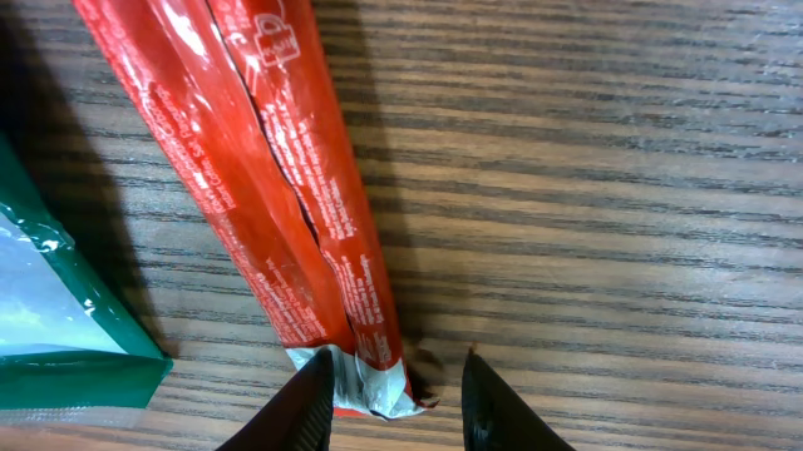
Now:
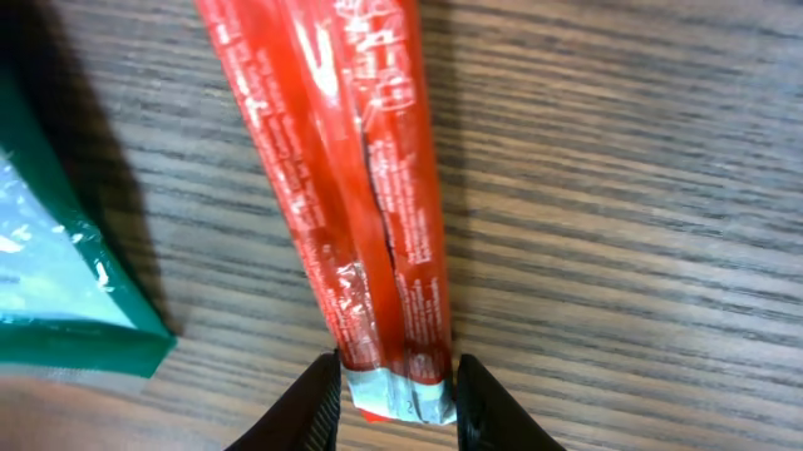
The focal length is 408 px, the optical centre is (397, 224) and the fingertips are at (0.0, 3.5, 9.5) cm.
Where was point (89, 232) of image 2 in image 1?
[58, 238]
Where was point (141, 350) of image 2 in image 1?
[132, 378]
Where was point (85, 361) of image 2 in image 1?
[69, 399]
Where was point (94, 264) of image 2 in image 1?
[70, 280]
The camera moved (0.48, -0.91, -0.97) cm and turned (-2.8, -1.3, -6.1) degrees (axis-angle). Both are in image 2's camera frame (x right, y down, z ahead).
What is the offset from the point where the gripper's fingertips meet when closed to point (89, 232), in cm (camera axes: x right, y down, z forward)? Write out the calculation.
In image 1: (58, 238)
Lens distortion: small
With the camera's turn undone = (58, 238) rotated by (2.8, 1.3, 6.1) degrees = (74, 183)
Shift in y = 183 - 232 = -49 px
Pixels from centre = 183 - 224 = -41 px
Depth = (focal length * move down - pixels from centre * move ahead) / shift = (408 * (-0.91) - (-41) * (-0.97)) / (-49) = (-371.28 - 39.77) / (-49) = -411.05 / (-49) = 8.4 cm
Right of the camera = (x - centre x) * depth / focal length = (89 - 397) * 8.4 / 408 = -6.3 cm
Down from the camera = (y - centre y) * depth / focal length = (232 - 224) * 8.4 / 408 = 0.2 cm
Offset = (right, down, depth) - fingertips = (-6.3, 0.2, 8.4) - (0.0, 3.5, 9.5) = (-6.3, -3.3, -1.1) cm
Would the fingertips close on that exact spot? no
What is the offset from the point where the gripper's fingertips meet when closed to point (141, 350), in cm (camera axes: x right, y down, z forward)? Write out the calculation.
In image 1: (132, 378)
Lens distortion: small
With the camera's turn undone = (132, 378) rotated by (2.8, 1.3, 6.1) degrees = (136, 326)
Shift in y = 326 - 350 = -24 px
Pixels from centre = 326 - 224 = 102 px
Depth = (focal length * move down - pixels from centre * move ahead) / shift = (408 * (-0.91) - 102 * (-0.97)) / (-24) = (-371.28 - (-98.94)) / (-24) = -272.34 / (-24) = 11.3 cm
Right of the camera = (x - centre x) * depth / focal length = (141 - 397) * 11.3 / 408 = -7.1 cm
Down from the camera = (y - centre y) * depth / focal length = (350 - 224) * 11.3 / 408 = 3.5 cm
Offset = (right, down, depth) - fingertips = (-7.1, 3.5, 11.3) - (0.0, 3.5, 9.5) = (-7.1, 0.0, 1.8) cm
Would the fingertips close on that exact spot? no
